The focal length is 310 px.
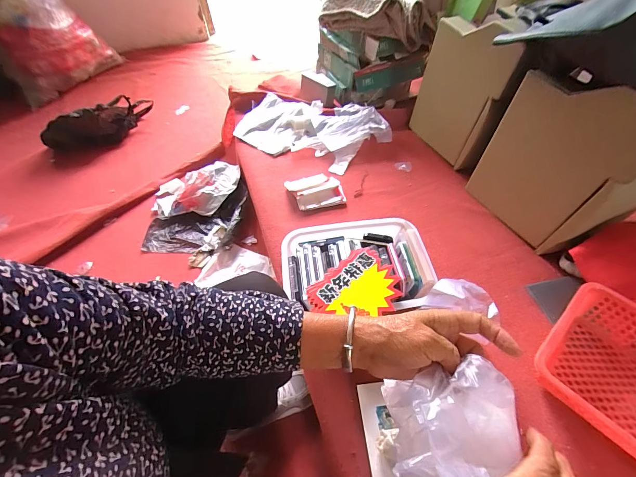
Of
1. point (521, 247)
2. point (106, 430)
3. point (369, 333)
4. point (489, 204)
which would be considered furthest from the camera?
point (489, 204)

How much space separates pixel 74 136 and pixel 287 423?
1.335 metres

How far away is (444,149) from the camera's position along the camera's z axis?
0.987 metres

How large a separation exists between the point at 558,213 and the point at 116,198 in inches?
51.53

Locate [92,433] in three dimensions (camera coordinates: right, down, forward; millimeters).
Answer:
(-152, 132, 213)

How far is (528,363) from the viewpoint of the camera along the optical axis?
56.7cm

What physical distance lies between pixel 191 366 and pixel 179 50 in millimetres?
2222

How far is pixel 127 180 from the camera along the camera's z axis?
118.5 cm

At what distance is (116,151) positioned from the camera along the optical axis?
131.2 centimetres

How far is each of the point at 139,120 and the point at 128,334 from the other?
4.866 ft

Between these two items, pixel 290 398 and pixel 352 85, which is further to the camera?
pixel 352 85

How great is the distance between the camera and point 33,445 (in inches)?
6.94

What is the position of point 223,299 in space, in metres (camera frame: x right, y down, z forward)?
(-0.096, 0.062, 0.321)

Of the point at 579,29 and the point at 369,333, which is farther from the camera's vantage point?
the point at 579,29

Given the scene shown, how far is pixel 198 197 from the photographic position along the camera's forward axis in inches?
41.09

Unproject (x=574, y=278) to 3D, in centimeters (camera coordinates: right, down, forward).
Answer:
(54.6, 8.6, 66.9)

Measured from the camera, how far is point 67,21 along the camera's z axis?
1.480 meters

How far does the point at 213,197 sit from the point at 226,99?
74.7 cm

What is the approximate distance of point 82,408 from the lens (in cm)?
20.5

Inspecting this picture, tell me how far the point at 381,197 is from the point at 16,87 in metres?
1.952

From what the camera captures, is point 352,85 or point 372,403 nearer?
point 372,403

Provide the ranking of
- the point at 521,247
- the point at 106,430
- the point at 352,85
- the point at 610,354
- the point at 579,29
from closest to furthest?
the point at 106,430 < the point at 579,29 < the point at 610,354 < the point at 521,247 < the point at 352,85

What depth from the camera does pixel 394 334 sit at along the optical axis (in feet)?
0.921
